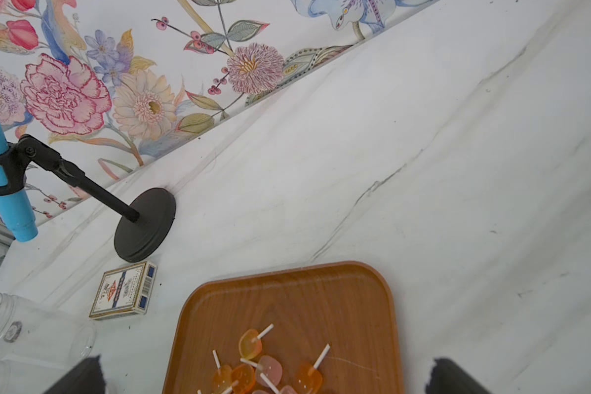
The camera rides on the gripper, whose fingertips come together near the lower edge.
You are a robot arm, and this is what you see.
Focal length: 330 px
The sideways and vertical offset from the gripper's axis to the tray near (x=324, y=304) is 0.05 meters to the right and 0.12 meters down.
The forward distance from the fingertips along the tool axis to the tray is 0.16 meters.
